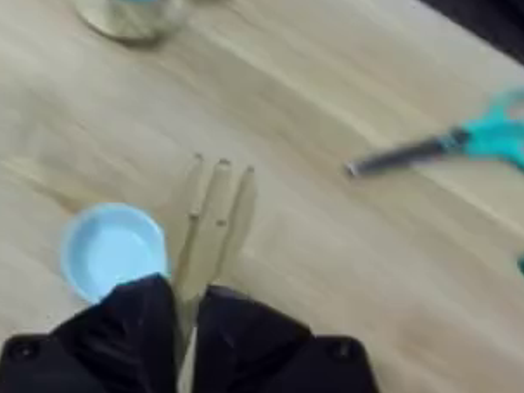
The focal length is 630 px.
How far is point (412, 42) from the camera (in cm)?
53.9
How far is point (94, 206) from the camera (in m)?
0.488
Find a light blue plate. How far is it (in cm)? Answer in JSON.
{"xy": [111, 255], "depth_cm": 47.9}
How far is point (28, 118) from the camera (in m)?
0.493
